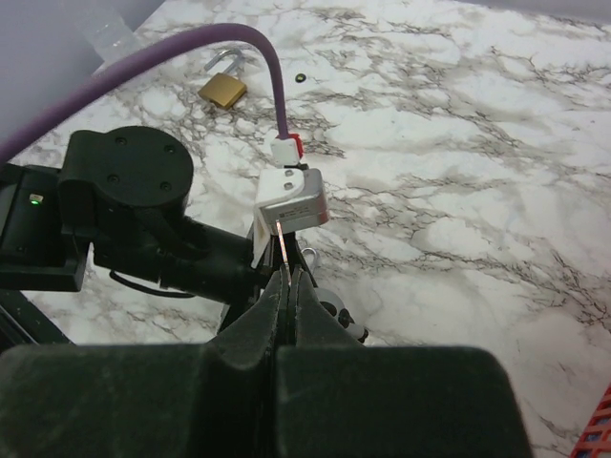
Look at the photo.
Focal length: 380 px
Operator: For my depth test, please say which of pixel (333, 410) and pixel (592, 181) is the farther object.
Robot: Pixel (592, 181)
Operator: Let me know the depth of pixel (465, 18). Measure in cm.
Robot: 55 cm
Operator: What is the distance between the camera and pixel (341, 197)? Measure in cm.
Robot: 46 cm
